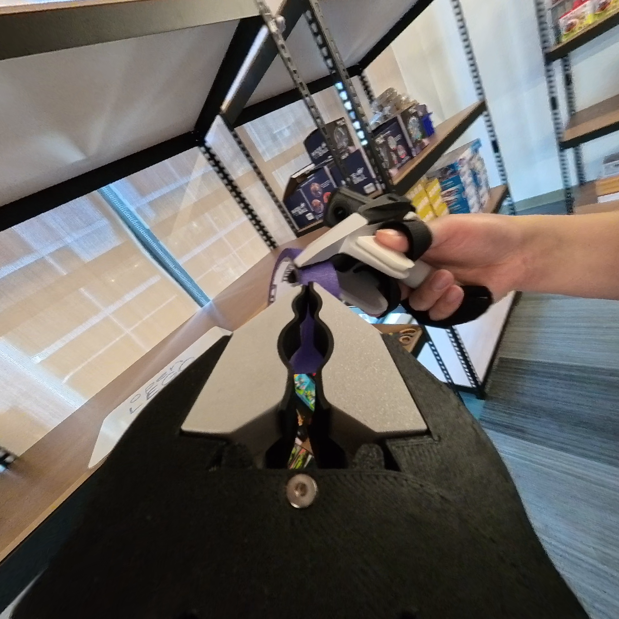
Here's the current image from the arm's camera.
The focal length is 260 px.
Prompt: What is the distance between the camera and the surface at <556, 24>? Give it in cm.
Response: Roughly 154.3 centimeters

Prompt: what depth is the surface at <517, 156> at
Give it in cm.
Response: Roughly 236.2 centimeters

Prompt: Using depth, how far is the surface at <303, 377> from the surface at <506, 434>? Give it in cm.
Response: Roughly 102.0 centimeters

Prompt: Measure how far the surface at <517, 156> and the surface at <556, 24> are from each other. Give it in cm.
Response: Roughly 97.1 centimeters

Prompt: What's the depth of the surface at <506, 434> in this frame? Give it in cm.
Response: Roughly 117.9 centimeters

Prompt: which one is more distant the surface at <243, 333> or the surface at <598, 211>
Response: The surface at <598, 211>

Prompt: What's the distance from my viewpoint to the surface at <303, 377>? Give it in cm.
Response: Roughly 87.4 centimeters

